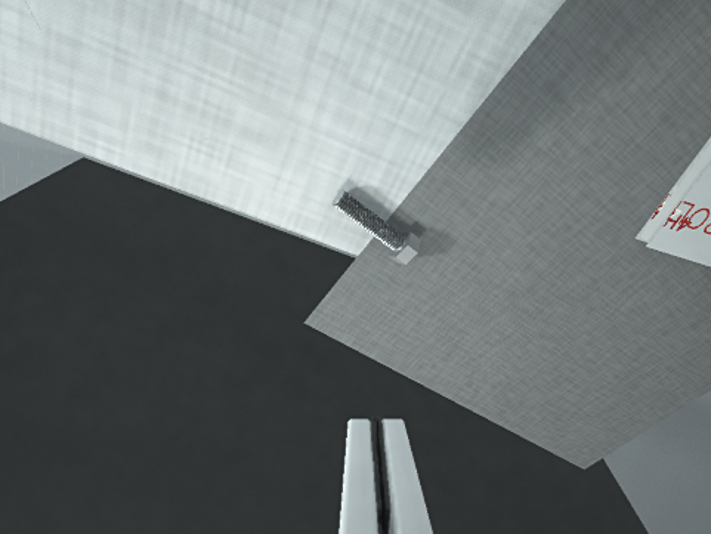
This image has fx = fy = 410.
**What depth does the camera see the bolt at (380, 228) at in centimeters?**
21.2 cm

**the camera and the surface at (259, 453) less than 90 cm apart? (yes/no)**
Yes

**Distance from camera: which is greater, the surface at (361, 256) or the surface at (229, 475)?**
The surface at (229, 475)

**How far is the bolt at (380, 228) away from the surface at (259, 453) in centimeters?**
36.8 cm

